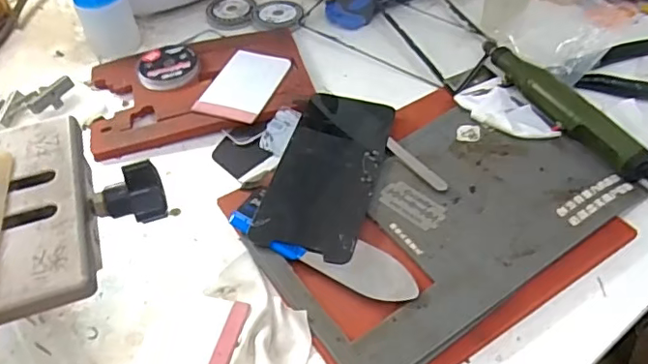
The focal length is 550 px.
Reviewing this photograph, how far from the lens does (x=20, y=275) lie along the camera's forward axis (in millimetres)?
153

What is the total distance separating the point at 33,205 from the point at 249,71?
0.285 meters

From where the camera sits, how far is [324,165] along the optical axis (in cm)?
36.3

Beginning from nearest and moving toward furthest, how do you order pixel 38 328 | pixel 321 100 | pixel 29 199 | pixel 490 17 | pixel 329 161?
pixel 29 199 → pixel 38 328 → pixel 329 161 → pixel 321 100 → pixel 490 17

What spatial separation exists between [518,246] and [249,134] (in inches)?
7.80

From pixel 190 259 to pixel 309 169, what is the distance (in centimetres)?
9.4

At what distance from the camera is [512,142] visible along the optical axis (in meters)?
0.373

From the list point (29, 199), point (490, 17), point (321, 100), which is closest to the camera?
point (29, 199)

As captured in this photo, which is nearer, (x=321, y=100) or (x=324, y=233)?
(x=324, y=233)

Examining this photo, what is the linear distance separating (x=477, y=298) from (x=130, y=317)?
19.4 cm

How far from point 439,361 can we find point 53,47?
0.421 metres

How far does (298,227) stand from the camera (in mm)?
332

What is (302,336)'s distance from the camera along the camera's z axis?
302 mm

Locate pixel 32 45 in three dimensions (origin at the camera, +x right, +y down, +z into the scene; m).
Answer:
(-0.258, -0.120, 0.489)

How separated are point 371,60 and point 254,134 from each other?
123 mm

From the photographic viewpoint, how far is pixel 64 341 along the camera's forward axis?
304 millimetres

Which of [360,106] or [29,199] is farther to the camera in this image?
[360,106]

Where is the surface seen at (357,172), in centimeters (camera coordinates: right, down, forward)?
(2.2, -0.6, 35.8)

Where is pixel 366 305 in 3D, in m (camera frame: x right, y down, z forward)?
(0.023, 0.067, 0.300)

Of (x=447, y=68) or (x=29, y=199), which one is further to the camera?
(x=447, y=68)

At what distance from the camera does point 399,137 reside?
15.07 inches

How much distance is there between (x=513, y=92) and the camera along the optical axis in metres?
0.410

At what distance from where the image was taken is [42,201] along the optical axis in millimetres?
171
